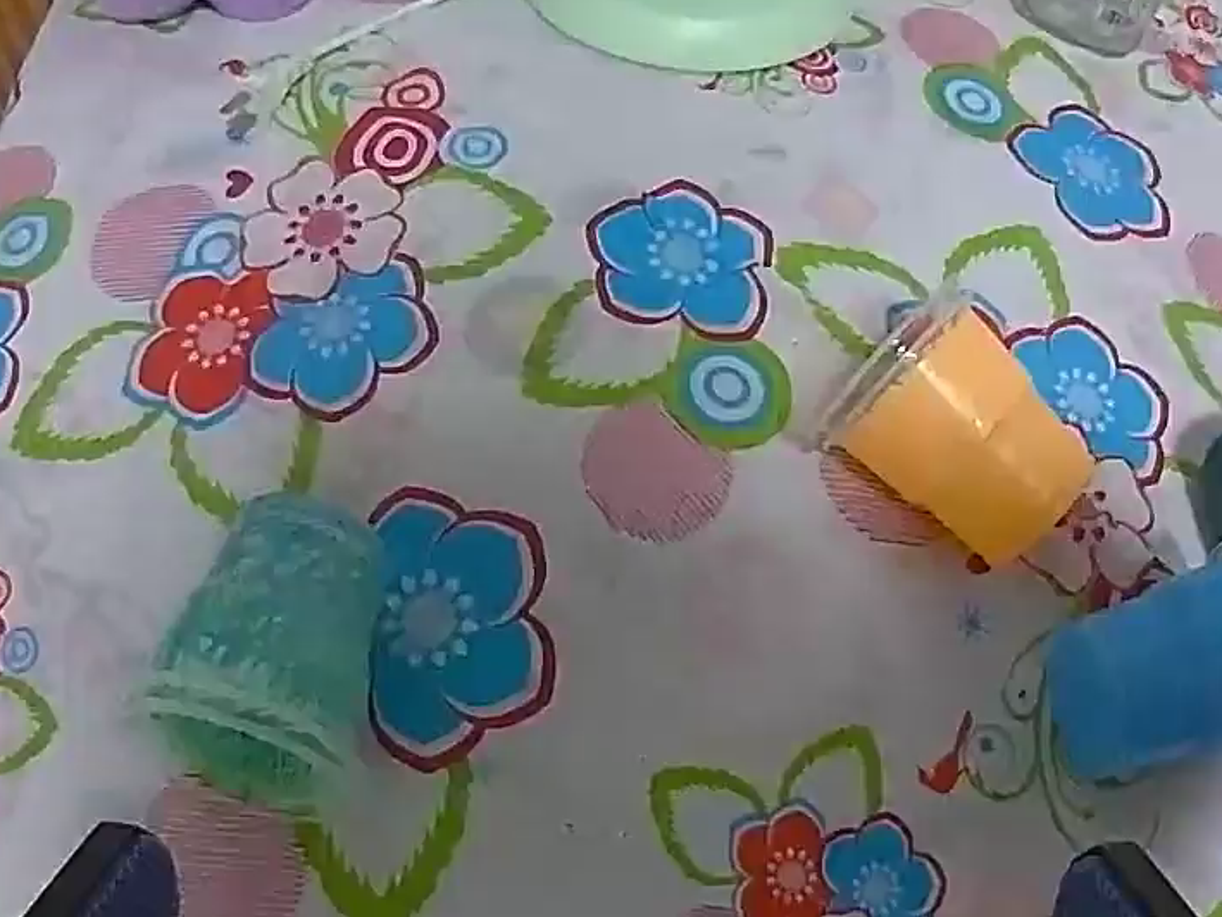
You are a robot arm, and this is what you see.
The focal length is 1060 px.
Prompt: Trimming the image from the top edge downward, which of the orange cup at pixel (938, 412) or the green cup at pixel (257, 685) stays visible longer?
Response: the green cup

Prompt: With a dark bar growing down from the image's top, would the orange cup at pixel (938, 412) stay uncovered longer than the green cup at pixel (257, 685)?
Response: no

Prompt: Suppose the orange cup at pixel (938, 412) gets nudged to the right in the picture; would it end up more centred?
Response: no

